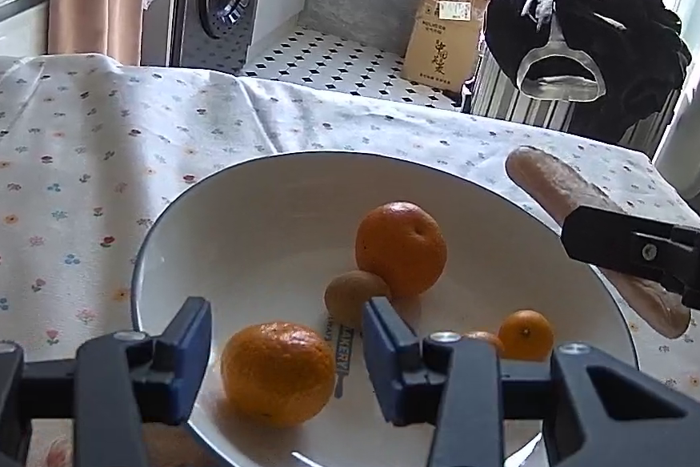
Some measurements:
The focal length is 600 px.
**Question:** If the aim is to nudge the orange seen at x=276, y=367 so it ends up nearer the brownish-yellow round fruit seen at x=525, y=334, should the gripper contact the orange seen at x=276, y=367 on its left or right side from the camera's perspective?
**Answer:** left

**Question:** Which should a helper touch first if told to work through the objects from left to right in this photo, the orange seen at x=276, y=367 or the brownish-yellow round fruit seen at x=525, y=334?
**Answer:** the orange

